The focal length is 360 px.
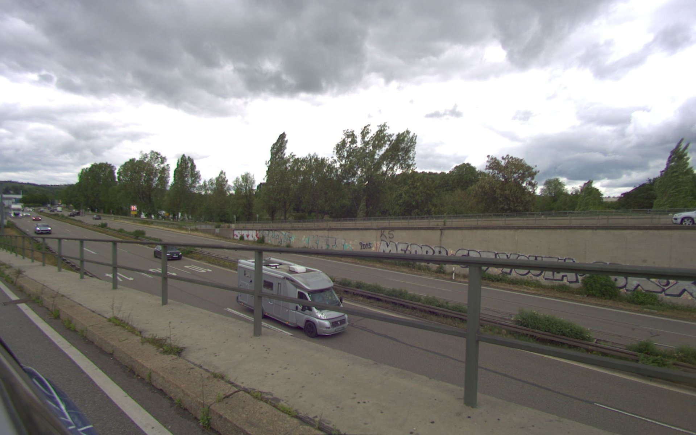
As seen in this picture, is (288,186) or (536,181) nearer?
(536,181)

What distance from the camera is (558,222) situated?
115ft

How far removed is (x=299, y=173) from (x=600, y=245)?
4379 cm

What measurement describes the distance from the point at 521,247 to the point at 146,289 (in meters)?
30.2

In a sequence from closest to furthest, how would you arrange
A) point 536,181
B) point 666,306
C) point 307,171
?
1. point 666,306
2. point 536,181
3. point 307,171

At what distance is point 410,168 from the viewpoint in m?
62.3

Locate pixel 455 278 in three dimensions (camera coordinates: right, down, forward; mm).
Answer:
(10356, 5568, 33285)

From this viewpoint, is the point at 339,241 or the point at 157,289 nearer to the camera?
the point at 157,289

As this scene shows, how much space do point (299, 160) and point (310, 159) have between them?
2499mm

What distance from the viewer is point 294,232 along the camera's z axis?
52.0 metres

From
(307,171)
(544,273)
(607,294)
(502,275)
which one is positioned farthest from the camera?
(307,171)

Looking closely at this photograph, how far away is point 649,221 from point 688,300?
27.7 ft

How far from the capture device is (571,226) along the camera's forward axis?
28777 mm

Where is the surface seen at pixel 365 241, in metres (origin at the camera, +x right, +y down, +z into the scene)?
(2.74, 2.92, 42.87)

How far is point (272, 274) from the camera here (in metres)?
19.1

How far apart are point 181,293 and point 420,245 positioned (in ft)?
76.3

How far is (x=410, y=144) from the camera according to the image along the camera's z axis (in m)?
61.1

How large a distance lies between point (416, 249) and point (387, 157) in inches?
864

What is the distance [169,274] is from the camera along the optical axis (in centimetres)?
3184

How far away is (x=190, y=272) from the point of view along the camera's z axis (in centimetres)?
3326

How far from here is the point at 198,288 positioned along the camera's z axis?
1062 inches

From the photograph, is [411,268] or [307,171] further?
[307,171]

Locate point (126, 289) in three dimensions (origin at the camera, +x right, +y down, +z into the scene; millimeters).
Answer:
(-15339, 5031, 25707)
